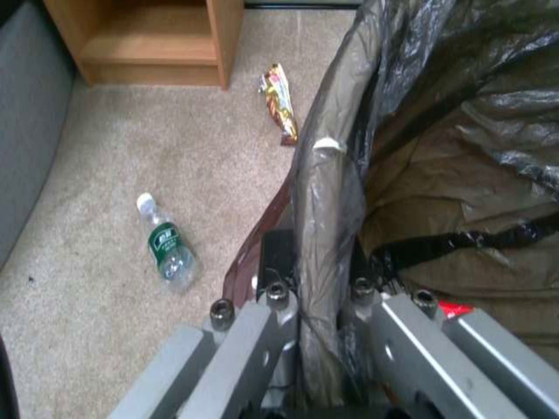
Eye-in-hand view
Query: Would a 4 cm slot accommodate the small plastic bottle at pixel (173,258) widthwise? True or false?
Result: False
